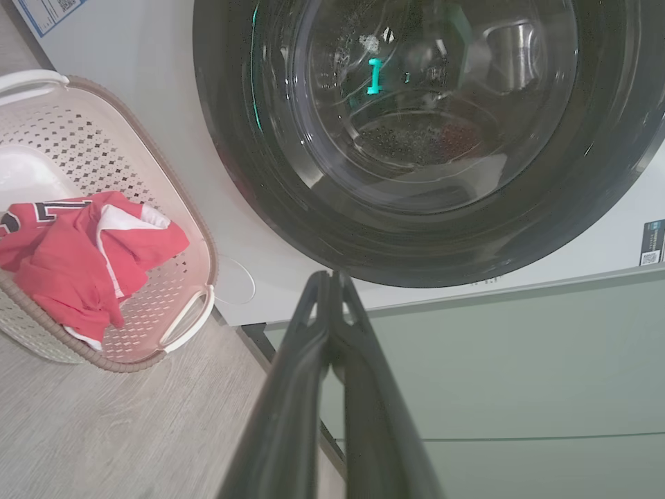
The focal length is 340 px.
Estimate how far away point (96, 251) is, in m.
0.377
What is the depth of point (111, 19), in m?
0.407
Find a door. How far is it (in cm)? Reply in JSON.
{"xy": [625, 139], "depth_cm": 33.7}
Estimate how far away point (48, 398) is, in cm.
41.0
